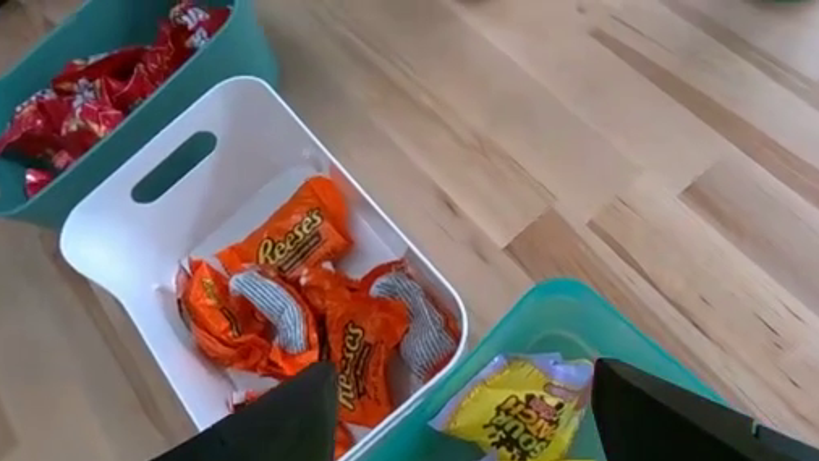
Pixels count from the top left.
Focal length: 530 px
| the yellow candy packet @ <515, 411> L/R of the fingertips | right |
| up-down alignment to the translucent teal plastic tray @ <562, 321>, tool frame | down 2.0 inches |
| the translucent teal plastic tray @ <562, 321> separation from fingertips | 6.5 inches |
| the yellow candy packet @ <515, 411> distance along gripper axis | 4.5 inches |
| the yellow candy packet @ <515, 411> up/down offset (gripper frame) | down 3.3 inches |
